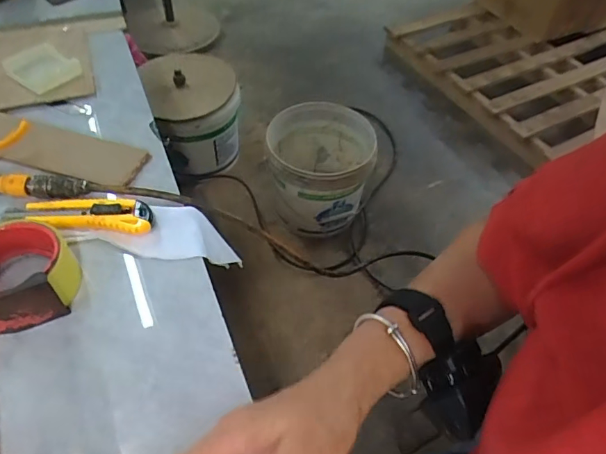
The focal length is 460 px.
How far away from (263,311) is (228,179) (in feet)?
1.612

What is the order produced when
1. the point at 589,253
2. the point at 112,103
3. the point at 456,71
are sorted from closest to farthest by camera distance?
the point at 589,253 < the point at 112,103 < the point at 456,71

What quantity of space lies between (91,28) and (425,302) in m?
0.643

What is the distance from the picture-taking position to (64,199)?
0.491m

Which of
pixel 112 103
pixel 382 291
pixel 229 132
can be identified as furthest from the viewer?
pixel 229 132

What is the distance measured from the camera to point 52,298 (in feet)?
1.303

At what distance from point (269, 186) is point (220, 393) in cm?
118.9

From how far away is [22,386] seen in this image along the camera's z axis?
38.4 cm

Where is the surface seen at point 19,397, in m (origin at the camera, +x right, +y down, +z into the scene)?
(-0.232, 0.140, 0.379)

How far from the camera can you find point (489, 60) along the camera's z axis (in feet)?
6.633

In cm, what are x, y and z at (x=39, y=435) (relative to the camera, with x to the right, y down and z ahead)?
(-20.6, 16.3, 36.1)

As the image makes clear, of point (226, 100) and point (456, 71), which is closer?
point (226, 100)

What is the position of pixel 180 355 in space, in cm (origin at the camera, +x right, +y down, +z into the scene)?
(-10.7, 11.2, 40.3)

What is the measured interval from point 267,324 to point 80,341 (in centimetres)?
84.5

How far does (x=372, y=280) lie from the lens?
129.0cm

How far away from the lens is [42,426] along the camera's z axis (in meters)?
0.365

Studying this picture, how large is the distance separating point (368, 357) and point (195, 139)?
1.232 metres

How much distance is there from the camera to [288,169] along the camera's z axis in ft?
3.927

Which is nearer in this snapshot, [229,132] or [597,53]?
[229,132]

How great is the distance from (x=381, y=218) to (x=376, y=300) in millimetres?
319

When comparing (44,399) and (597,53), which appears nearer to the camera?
(44,399)

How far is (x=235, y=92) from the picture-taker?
1.371 m

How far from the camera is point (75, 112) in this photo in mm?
602
